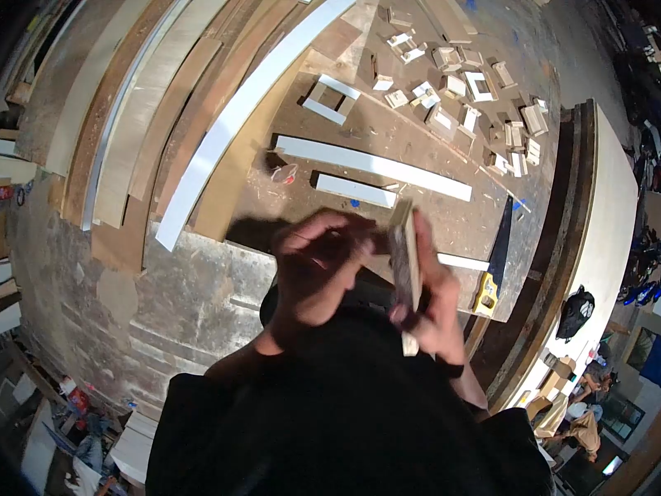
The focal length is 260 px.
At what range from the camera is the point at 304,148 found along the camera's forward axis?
0.582 meters

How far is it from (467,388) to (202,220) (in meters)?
0.651

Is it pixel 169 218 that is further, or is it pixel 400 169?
pixel 400 169

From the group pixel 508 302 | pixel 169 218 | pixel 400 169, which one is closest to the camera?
pixel 169 218

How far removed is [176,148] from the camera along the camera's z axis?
1.738 ft

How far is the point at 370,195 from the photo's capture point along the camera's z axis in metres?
0.616

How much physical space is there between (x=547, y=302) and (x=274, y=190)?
1.362 m

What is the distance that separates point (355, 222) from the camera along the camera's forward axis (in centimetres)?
22.0

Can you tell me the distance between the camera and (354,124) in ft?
1.923

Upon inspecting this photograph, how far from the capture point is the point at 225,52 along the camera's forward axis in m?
0.496

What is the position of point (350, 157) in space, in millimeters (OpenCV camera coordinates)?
(47, -224, 603)

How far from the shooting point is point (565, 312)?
32.80 inches

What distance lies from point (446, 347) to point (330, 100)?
59.7cm

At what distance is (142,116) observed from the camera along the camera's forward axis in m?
0.449

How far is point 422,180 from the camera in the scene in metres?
0.631

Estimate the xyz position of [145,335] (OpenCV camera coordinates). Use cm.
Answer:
(-115.2, 53.5, 120.6)

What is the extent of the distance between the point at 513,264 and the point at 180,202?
101.3cm

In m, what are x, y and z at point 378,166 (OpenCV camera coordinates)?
(0.119, -0.204, 0.613)

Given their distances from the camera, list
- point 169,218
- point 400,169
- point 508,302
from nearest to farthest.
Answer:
point 169,218, point 400,169, point 508,302

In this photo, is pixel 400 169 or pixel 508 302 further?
pixel 508 302

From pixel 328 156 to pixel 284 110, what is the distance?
166mm

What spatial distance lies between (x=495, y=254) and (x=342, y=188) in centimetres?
52.5
